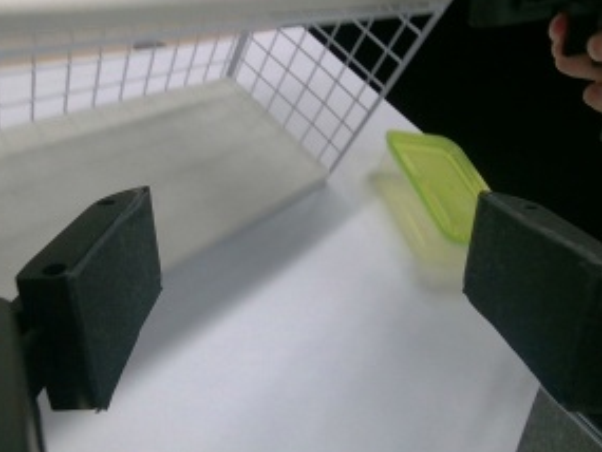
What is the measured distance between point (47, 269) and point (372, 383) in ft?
0.990

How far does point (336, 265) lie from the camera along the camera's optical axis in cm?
39.7

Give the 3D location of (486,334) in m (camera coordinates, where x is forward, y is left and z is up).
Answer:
(0.426, -0.170, -0.100)

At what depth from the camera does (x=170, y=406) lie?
10.29 inches

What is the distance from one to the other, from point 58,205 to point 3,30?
0.201 m

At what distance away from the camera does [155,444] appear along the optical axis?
0.245 meters

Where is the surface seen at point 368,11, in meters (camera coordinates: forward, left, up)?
(0.262, -0.038, 0.122)

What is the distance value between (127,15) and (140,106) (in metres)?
0.267

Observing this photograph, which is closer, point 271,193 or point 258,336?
point 258,336

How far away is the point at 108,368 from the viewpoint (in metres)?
0.081

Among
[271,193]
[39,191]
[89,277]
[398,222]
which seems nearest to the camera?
[89,277]

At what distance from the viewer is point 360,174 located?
1.654ft

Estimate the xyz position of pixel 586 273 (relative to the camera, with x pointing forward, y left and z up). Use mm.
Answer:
(77, -47, -8)

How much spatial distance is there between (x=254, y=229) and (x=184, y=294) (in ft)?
0.302

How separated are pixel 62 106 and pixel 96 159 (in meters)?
0.057

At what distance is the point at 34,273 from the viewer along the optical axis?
68mm

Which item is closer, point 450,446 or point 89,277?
point 89,277

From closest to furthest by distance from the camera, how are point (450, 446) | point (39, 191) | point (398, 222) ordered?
1. point (39, 191)
2. point (450, 446)
3. point (398, 222)

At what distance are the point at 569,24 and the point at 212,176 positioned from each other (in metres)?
0.260

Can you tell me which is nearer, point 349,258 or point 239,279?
point 239,279

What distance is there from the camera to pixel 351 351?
0.346m

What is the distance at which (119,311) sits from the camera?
8.5cm

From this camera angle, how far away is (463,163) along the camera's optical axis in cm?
51.2
